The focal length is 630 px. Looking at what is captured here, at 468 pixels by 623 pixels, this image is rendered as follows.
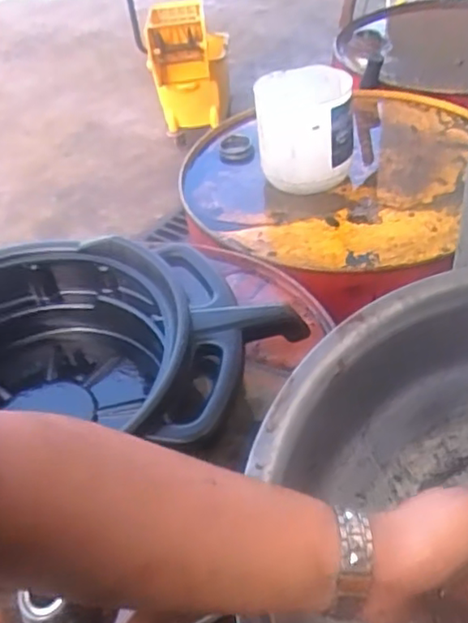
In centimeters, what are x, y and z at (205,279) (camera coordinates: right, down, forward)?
(-3.4, -3.9, 74.6)

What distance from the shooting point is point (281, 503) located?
0.368m

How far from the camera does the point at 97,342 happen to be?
80.0cm

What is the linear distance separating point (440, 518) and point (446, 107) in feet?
3.274

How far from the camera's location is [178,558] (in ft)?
1.136

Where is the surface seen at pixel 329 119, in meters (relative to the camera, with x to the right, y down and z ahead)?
(0.141, -0.284, 0.912)

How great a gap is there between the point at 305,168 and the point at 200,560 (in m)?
0.712

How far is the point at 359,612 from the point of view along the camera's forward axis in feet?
1.186

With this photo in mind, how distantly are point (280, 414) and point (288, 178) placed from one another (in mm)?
564

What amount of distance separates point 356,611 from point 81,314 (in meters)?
0.549

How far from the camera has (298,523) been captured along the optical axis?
0.358m

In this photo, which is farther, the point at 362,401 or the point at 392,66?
the point at 392,66

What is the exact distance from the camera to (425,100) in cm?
117.5

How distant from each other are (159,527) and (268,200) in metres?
0.711

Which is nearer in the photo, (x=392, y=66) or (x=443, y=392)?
(x=443, y=392)

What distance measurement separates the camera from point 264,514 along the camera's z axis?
358mm

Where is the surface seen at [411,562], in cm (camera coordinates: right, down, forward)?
(10.0, 14.2, 35.4)

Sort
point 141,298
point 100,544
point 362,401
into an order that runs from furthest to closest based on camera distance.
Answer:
point 141,298, point 362,401, point 100,544

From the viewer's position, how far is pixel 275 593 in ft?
1.177

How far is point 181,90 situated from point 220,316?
2.256 metres

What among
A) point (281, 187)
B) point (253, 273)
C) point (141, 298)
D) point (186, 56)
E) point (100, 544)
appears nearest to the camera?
point (100, 544)

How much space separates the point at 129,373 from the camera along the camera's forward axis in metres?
0.780

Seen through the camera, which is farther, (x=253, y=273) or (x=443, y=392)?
(x=253, y=273)
